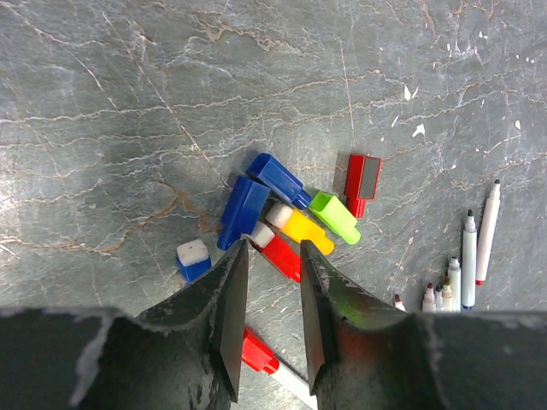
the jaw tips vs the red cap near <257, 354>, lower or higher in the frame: higher
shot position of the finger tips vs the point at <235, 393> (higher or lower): higher
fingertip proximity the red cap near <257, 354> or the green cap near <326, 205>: the green cap
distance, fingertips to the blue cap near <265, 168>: 4cm
